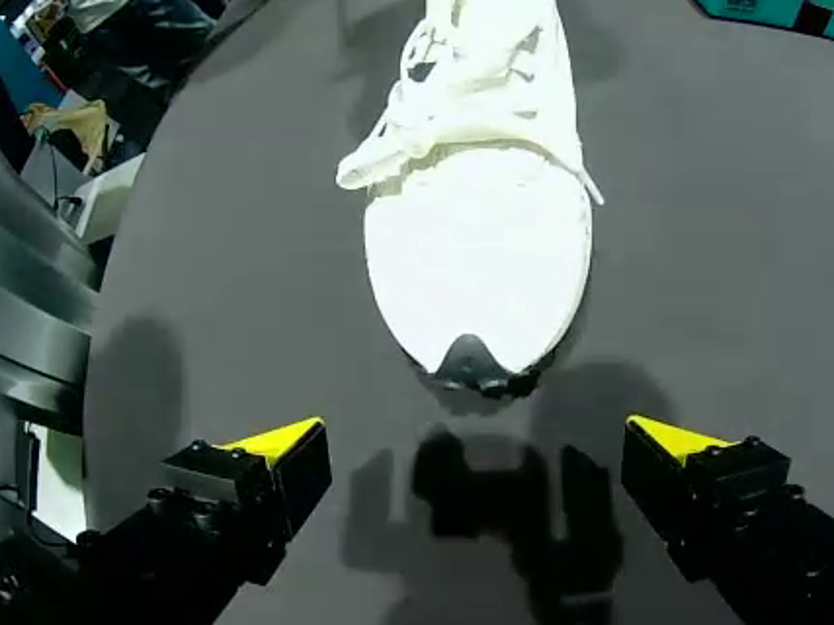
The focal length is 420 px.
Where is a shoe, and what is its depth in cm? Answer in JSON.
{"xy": [469, 168], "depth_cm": 15.2}
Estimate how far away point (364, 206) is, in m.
0.260
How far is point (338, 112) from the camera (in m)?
0.303
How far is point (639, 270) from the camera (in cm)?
22.1
